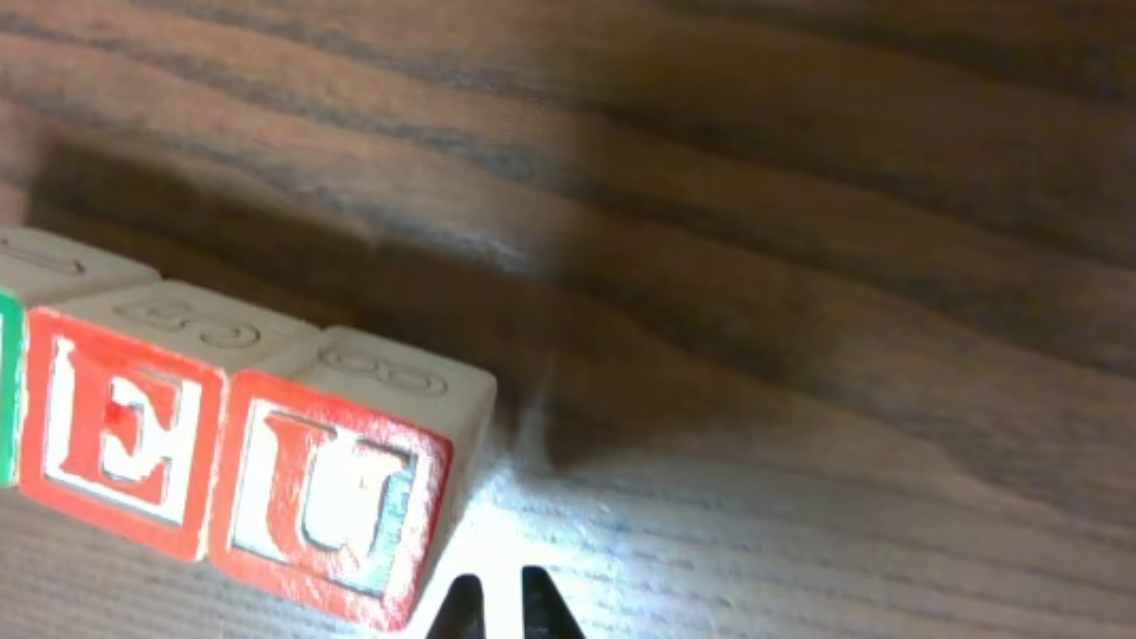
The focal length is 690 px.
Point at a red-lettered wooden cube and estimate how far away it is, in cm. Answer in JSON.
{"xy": [139, 349], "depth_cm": 8.8}
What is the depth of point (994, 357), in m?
0.097
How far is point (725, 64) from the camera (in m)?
0.094
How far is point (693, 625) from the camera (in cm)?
11.6
